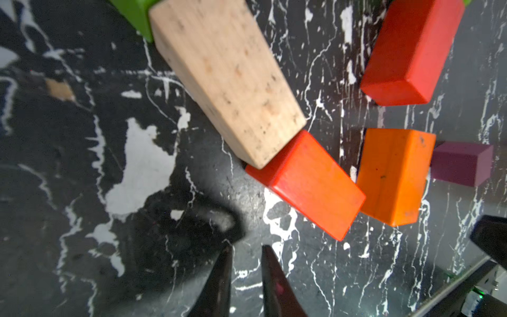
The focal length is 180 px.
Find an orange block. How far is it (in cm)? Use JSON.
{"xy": [303, 174], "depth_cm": 7.9}
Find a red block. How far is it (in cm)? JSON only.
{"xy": [419, 27], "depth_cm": 9.7}
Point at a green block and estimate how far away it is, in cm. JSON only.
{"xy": [132, 10], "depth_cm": 5.7}
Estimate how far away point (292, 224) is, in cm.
11.9
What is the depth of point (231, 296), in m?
0.11
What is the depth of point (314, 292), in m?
0.14
